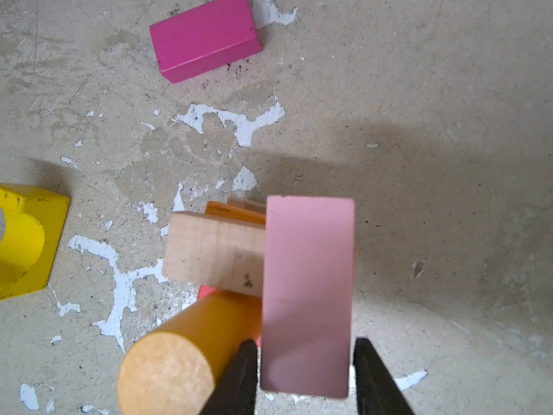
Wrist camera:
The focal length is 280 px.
[request] hand lined up w/ the pale pink bar located at (x=306, y=295) to within 4 cm? (yes/no)
[reply] Yes.
